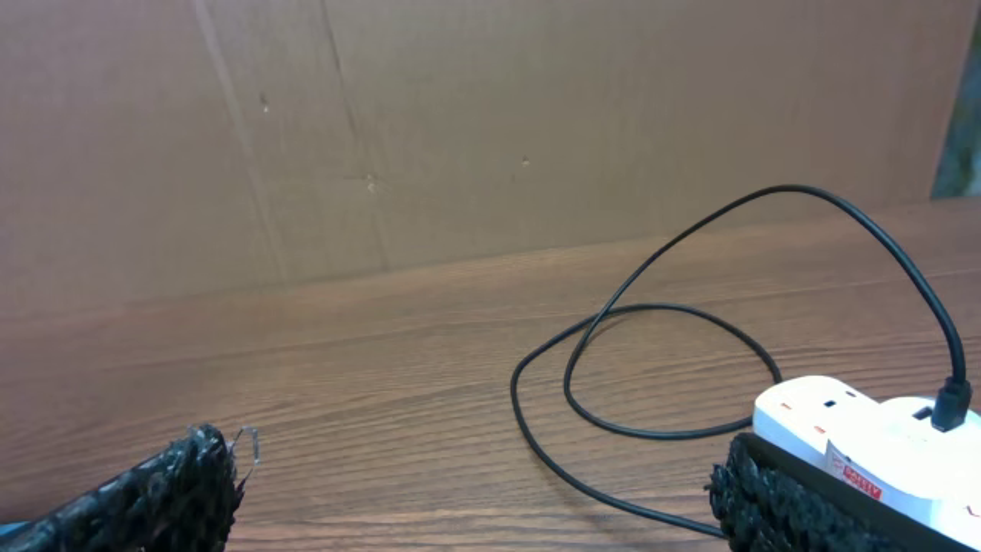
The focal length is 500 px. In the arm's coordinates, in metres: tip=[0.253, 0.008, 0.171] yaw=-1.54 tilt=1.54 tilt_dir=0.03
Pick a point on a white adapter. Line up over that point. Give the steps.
White adapter: at (869, 442)
Where the gripper would land: below the image
Gap right in the image ≈ 0.169 m
Gap up in the image ≈ 0.111 m
Image right, in the arm's axes = (cos(yaw), sin(yaw)) = (cos(-1.54), sin(-1.54)) = (0.031, -1.000)
Image up, in the arm's axes = (-sin(yaw), cos(yaw)) = (1.000, 0.031)
Move = gap right × image right + gap up × image up = 0.169 × (0.031, -1.000) + 0.111 × (1.000, 0.031) = (0.116, -0.166) m
Target = tip + move = (0.253, 0.008) + (0.116, -0.166) = (0.369, -0.158) m
Length of the move = √(0.116² + (-0.166)²) = 0.203 m
Lined up already (within 0.02 m)? 0.203 ≥ 0.02, so no
